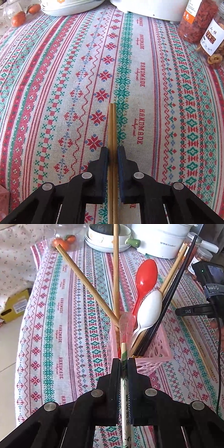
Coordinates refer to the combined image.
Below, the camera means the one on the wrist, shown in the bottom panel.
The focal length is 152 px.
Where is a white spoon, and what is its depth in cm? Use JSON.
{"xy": [149, 311], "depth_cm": 19.5}
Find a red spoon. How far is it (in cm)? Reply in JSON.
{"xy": [145, 279], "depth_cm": 18.0}
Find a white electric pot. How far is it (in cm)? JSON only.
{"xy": [161, 231], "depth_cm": 43.7}
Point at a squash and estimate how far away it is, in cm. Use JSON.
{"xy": [102, 227], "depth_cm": 42.3}
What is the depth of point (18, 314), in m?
0.599
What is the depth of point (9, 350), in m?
0.519
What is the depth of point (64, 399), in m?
0.217
